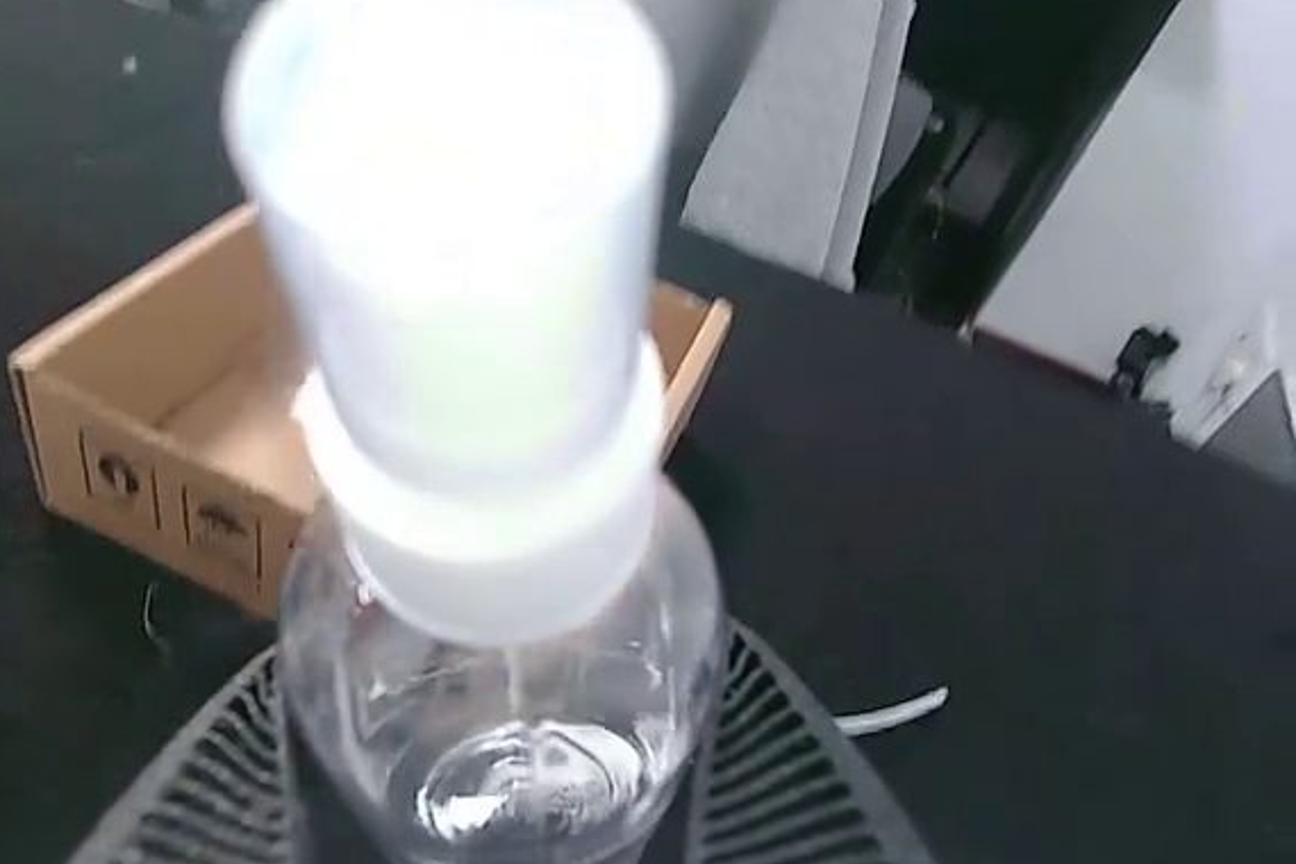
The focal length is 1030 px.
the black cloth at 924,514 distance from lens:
35.7 centimetres
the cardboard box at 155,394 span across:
7.8 centimetres
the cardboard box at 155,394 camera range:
31.8 centimetres
